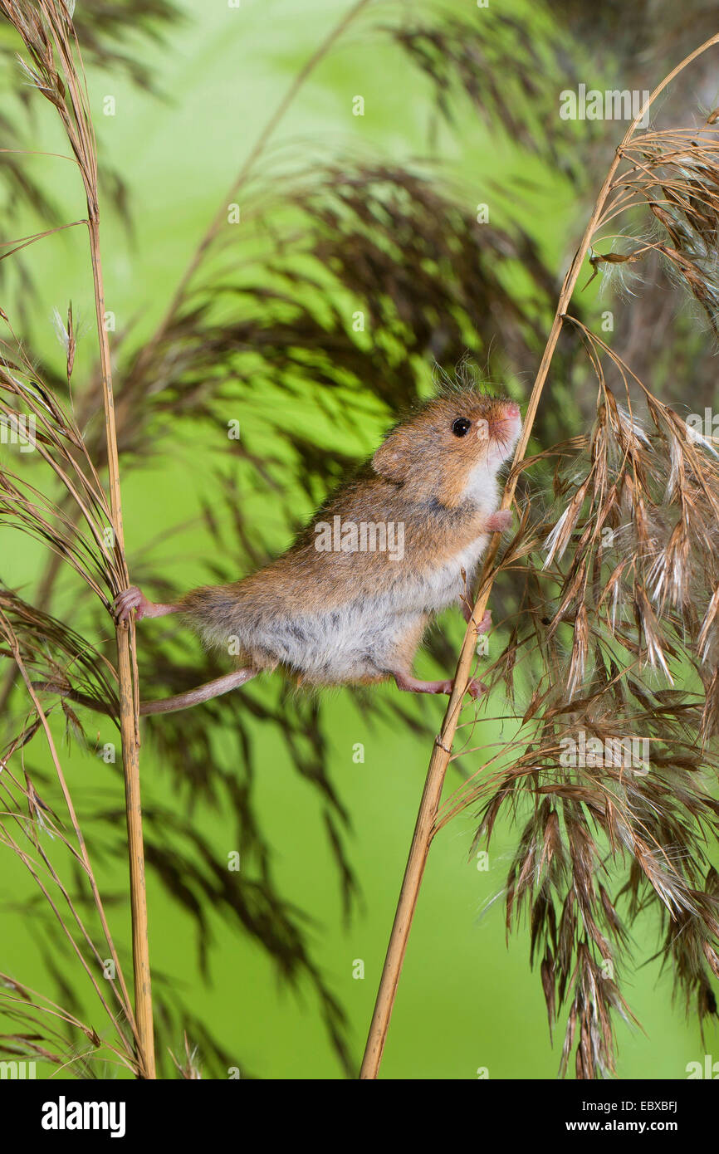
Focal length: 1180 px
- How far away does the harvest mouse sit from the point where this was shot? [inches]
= 6.7
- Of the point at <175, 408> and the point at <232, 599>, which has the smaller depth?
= point at <232, 599>
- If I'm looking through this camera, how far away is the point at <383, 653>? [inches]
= 7.0
